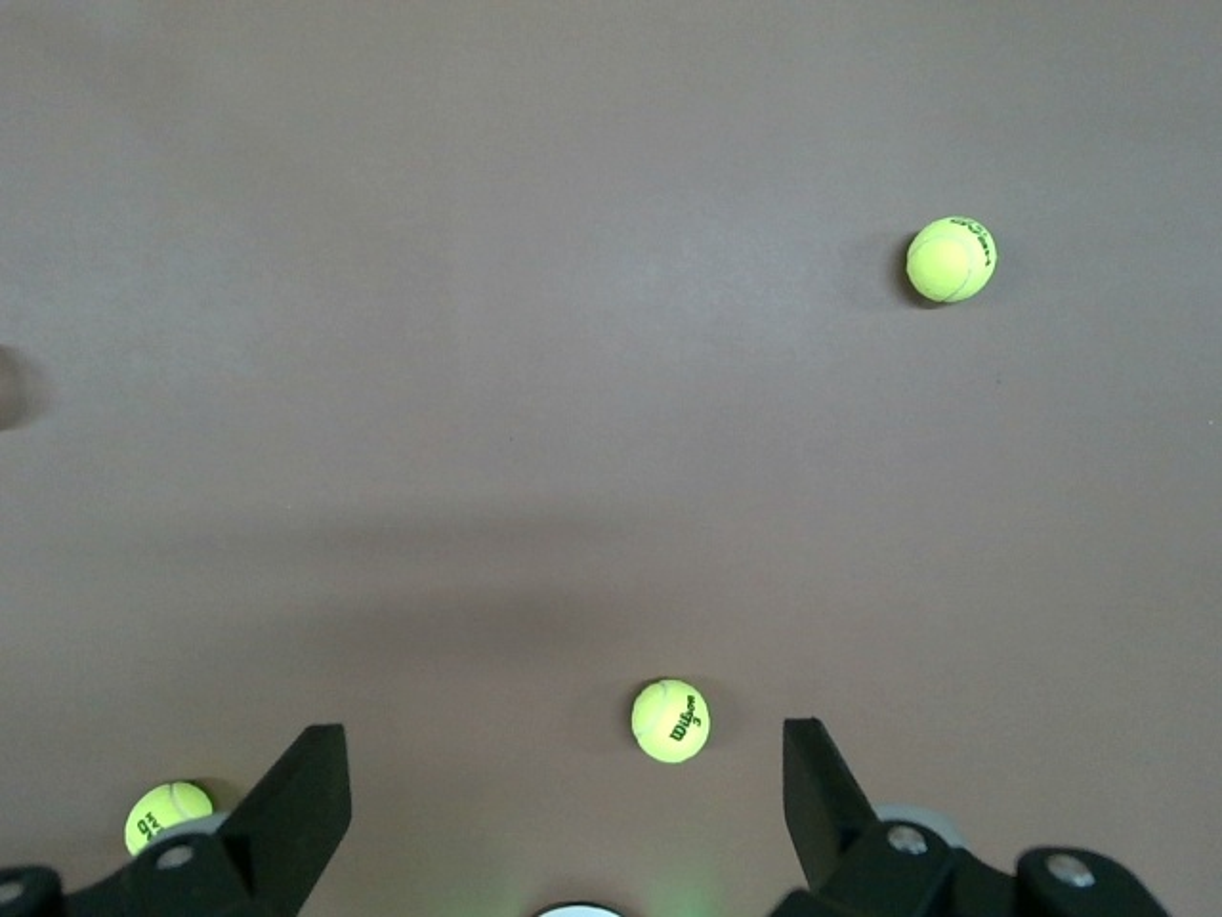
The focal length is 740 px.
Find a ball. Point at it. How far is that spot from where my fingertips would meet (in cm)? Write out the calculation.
Where the fingertips would meet: at (567, 730), depth ~ 16.4 cm
Ball: at (951, 253), depth ~ 57.4 cm
Ahead = object depth - fingertip depth = 57.4 - 16.4 = 41.0 cm
Right of the fingertips ~ 27.3 cm
Down from the fingertips ~ -22.2 cm
Distance = sqrt(ahead**2 + right**2 + down**2) = sqrt(41.0**2 + 27.3**2 + (-22.2)**2) = 54.0 cm
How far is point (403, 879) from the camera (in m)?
0.702
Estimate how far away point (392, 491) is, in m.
0.655
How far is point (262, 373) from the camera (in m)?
0.644
